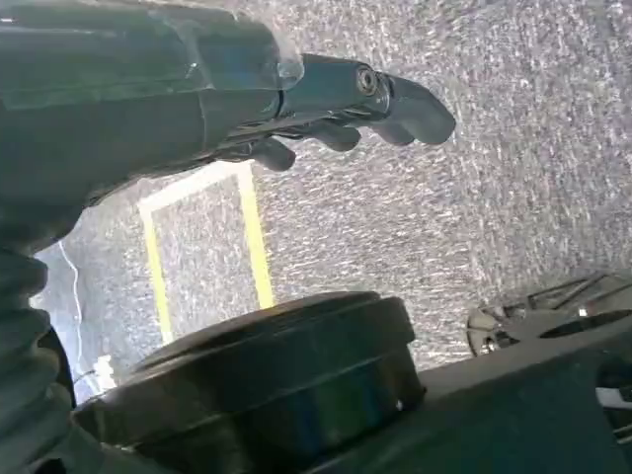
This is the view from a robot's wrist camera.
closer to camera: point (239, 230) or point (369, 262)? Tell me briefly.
Of point (239, 230) and point (369, 262), the shallower in depth is point (369, 262).
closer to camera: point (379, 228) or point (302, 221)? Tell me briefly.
Of point (379, 228) and point (302, 221), the shallower in depth is point (379, 228).
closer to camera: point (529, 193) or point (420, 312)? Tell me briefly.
Of point (529, 193) and point (420, 312), the shallower in depth is point (529, 193).
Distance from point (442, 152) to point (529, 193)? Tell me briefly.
Between point (529, 193) and point (442, 152), the distance is 12.2 cm.
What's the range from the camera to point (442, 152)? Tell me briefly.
The distance from the camera to point (442, 152) is 54.0 cm.
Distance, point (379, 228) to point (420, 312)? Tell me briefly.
Measured in 3D, the distance from point (379, 228) to point (420, 312) is 13.3 cm.
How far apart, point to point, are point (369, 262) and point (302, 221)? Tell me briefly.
A straight line from point (369, 262) to point (302, 221) would be 14.9 cm long.
